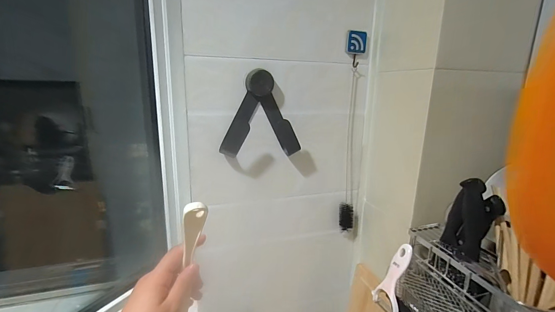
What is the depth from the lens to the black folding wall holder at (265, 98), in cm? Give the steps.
Edge pixels: (267, 71), (220, 153)
Physical span parallel to the image plane ≈ 19.1 cm
Apparent span = √((267 − 220)² + (153 − 71)²) = 95 px
Focal length ≈ 280 px
Depth = focal length × physical span ÷ apparent span = 280 × 19.1 ÷ 95 = 56.3 cm
